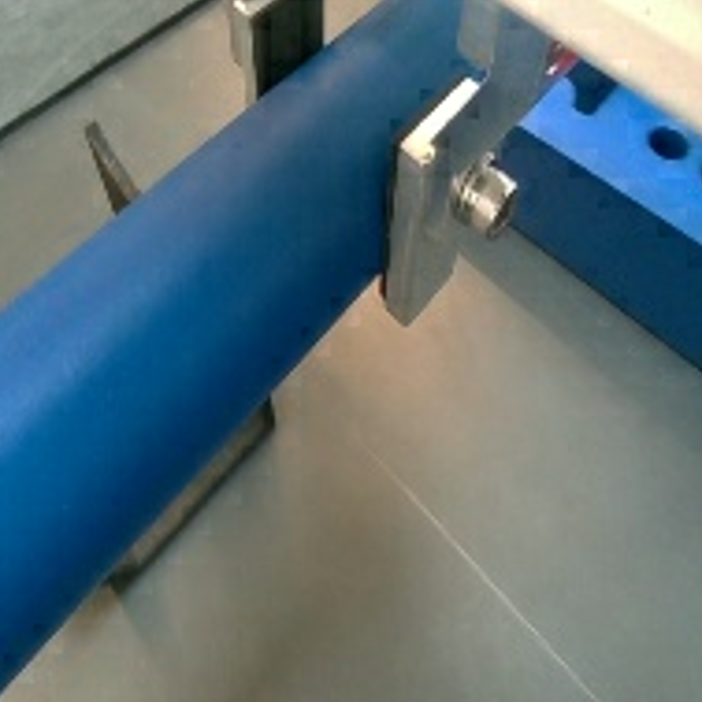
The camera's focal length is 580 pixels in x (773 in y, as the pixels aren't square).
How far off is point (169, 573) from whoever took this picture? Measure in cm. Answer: 24.5cm
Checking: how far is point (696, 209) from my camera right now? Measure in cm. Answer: 25.9cm
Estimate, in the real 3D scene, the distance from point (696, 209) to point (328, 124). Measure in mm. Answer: 213mm
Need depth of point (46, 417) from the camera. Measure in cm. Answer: 8.7cm
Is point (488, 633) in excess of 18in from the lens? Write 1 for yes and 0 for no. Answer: 0
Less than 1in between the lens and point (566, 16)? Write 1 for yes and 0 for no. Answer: 0
